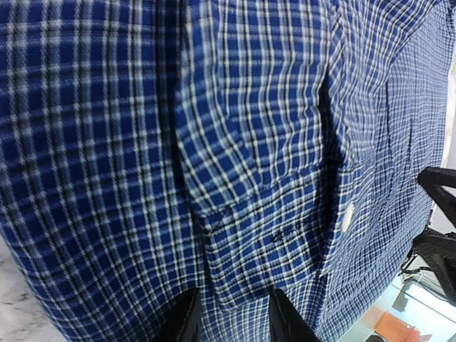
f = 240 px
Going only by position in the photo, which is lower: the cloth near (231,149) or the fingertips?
In the photo, the fingertips appear lower than the cloth near (231,149).

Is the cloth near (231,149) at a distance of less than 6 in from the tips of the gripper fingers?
Yes.

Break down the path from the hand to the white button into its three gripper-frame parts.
2.0 in to the right, 1.4 in up and 0.7 in forward, relative to the hand.

